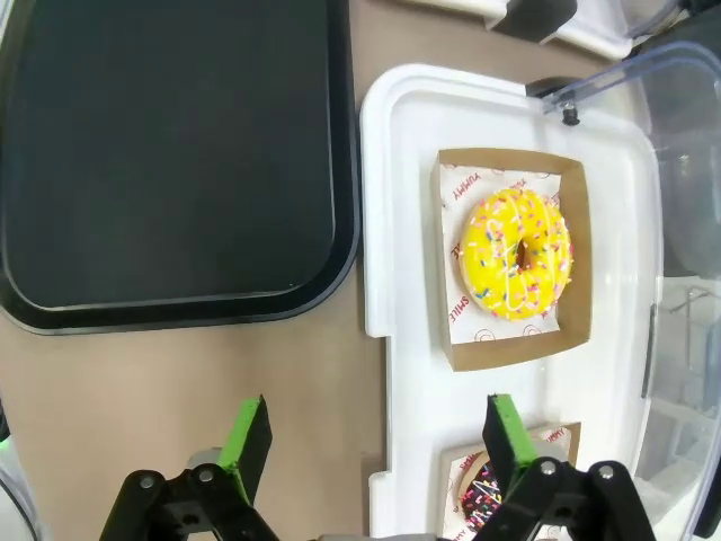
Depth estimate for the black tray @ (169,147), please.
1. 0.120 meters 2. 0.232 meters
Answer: 2
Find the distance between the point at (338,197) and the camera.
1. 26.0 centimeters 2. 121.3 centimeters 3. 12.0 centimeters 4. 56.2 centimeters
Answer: 1
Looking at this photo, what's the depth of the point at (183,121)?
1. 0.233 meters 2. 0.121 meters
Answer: 1
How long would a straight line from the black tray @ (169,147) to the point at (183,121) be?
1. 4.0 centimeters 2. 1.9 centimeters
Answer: 2
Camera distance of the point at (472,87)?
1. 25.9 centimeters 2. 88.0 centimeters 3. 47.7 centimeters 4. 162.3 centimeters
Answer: 1
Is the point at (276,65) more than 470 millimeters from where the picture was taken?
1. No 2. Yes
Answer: 1
